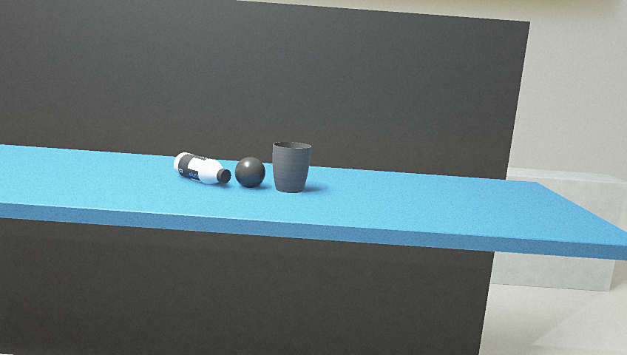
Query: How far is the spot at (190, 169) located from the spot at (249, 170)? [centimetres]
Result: 14cm
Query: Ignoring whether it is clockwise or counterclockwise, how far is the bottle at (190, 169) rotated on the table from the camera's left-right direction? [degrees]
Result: 39°
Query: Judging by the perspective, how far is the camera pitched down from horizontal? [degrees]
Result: 13°
